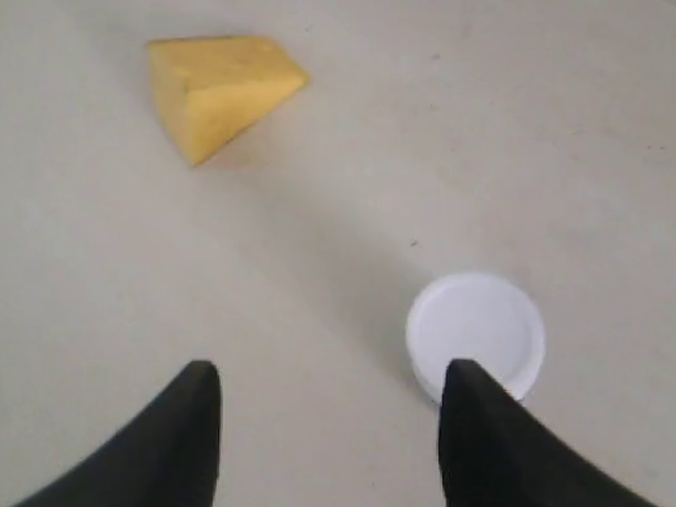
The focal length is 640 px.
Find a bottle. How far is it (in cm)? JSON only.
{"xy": [476, 329], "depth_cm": 18.0}
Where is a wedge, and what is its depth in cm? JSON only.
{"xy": [222, 93], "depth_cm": 28.8}
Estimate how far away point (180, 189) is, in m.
0.305
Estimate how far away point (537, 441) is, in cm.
8.9
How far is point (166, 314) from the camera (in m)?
0.278
